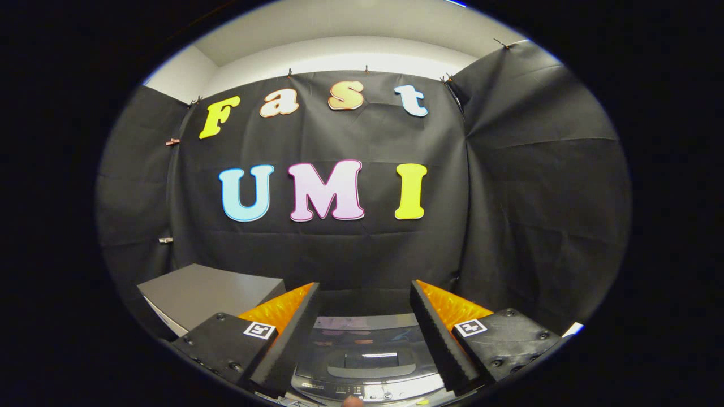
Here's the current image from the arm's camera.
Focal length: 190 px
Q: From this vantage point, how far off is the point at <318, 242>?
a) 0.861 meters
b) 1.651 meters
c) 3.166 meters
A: a) 0.861 meters
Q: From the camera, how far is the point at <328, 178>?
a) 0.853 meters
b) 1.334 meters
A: a) 0.853 meters
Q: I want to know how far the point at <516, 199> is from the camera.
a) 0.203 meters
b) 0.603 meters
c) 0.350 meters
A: b) 0.603 meters
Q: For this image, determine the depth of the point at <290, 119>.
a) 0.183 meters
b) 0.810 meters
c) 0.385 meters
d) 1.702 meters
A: b) 0.810 meters
